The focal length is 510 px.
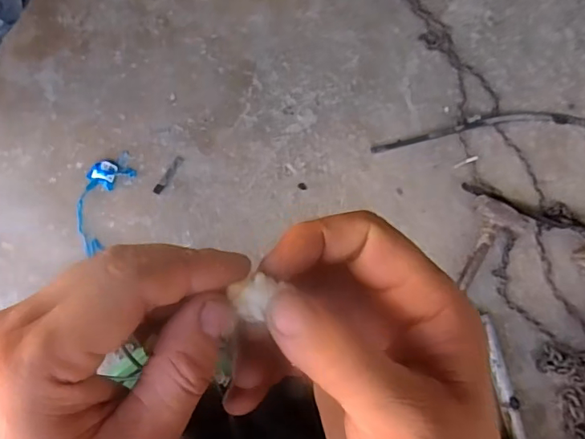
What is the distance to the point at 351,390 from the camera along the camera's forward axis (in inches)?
6.78

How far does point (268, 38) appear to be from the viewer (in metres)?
1.420

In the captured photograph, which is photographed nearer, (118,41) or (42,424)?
(42,424)

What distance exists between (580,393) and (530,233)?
0.443 metres

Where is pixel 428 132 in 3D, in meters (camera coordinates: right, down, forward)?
(0.350, -0.234, 1.497)

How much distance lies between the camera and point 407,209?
1.471m

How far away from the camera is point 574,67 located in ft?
5.218

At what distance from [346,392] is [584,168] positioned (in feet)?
5.262

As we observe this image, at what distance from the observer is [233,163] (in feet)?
4.491

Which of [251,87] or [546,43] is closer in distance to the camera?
[251,87]

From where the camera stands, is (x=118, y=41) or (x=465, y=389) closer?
(x=465, y=389)

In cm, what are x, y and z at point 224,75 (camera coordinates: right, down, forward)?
(-19.5, -39.2, 139.0)

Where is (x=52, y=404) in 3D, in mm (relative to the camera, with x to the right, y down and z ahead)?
(-74, 57, 143)

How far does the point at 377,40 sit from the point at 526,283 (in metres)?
0.769

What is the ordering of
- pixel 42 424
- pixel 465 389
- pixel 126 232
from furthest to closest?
1. pixel 126 232
2. pixel 465 389
3. pixel 42 424

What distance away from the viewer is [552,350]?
151.0cm

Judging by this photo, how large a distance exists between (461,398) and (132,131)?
1.266 metres

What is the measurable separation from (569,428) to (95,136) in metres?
1.476

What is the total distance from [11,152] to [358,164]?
0.930 m

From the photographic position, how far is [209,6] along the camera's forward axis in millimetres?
1390

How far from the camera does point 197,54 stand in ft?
4.506

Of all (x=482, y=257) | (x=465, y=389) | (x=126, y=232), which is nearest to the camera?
(x=465, y=389)

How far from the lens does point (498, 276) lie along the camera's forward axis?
1497 millimetres
